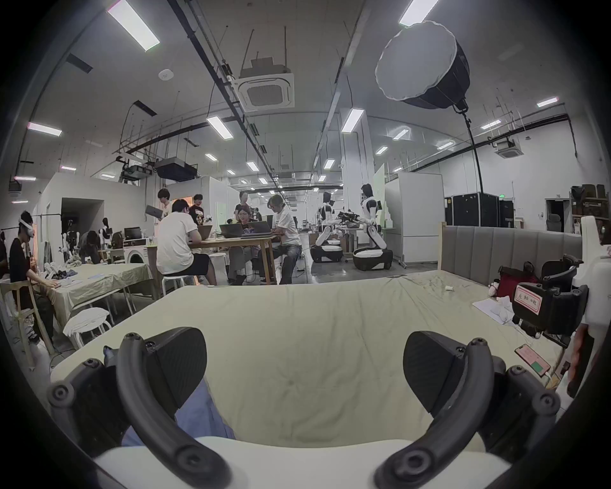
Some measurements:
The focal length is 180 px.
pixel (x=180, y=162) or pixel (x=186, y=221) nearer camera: pixel (x=186, y=221)
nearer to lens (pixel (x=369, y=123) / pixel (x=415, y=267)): pixel (x=415, y=267)
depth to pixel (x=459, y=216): 10.9 ft
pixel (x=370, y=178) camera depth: 18.8 ft
